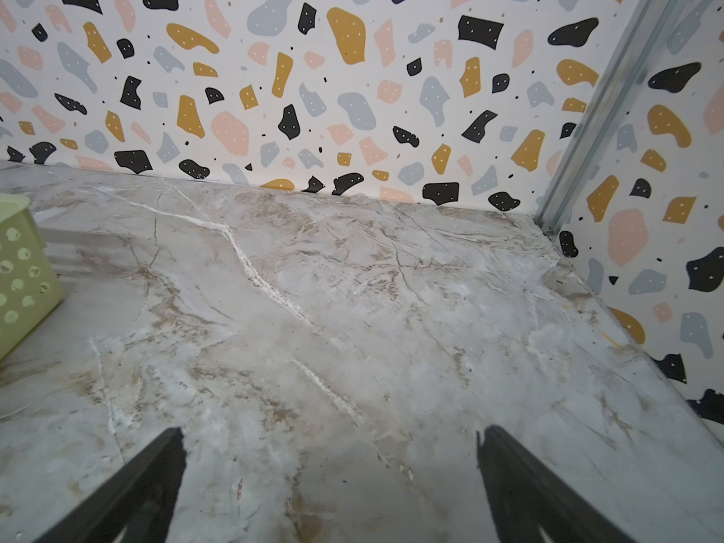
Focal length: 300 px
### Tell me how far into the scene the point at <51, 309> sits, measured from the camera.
8.9 inches

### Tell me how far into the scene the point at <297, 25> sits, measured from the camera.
14.5 inches

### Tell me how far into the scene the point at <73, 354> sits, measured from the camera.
8.0 inches

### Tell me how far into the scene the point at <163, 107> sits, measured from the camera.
16.5 inches

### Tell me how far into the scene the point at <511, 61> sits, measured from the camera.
15.6 inches

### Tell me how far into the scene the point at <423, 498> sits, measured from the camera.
7.0 inches

